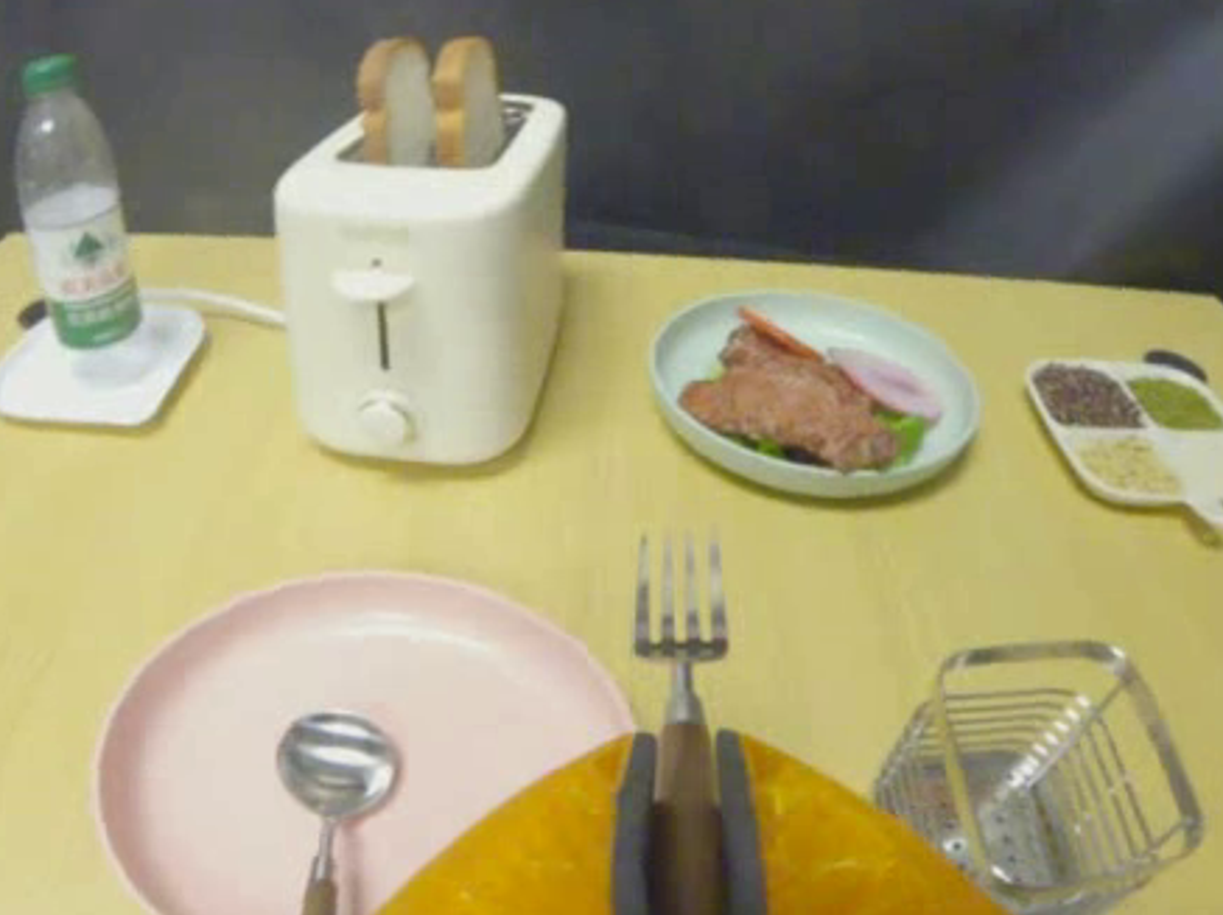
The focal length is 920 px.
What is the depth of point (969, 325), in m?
0.712
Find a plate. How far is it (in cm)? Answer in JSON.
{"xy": [857, 320], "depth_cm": 65.5}
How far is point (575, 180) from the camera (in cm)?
80.2
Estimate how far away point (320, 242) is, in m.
0.395
